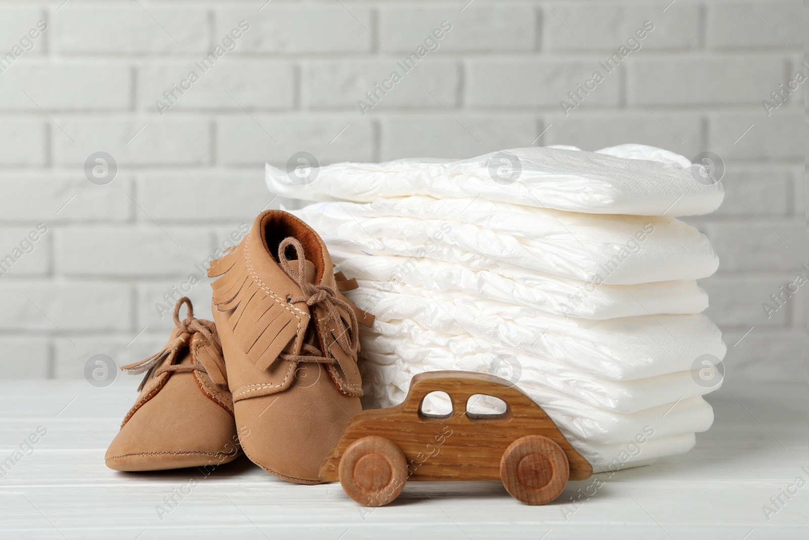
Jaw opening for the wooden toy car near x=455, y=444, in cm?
4.1 cm

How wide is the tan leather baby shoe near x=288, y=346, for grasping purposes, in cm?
6.0 cm

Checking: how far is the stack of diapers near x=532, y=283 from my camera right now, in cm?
39.1 cm

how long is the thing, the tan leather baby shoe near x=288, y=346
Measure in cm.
11.3 cm

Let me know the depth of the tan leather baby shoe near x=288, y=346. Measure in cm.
39.2 cm

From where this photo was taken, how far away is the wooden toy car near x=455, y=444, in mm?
370 mm

